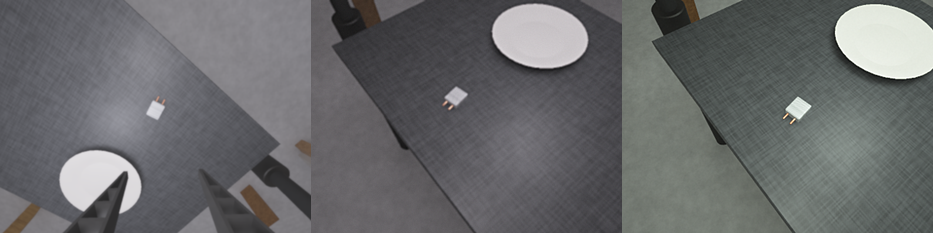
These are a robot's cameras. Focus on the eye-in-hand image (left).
Is the charger at (156,108) found on the right side of the jaws from the camera's view? (yes/no)
Answer: no
Would the charger at (156,108) remain out ahead of the end effector after it moves 70 centimetres forward? (yes/no)
Answer: no
